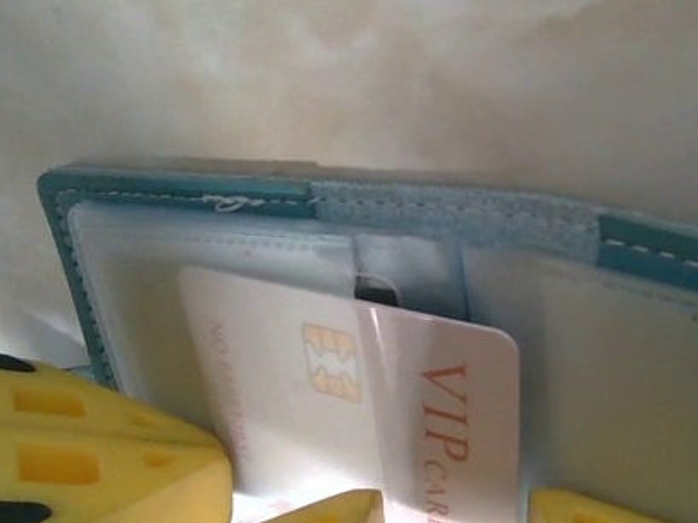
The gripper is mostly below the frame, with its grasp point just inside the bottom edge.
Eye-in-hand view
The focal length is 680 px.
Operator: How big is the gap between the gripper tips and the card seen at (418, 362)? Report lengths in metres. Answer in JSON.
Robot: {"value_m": 0.024}
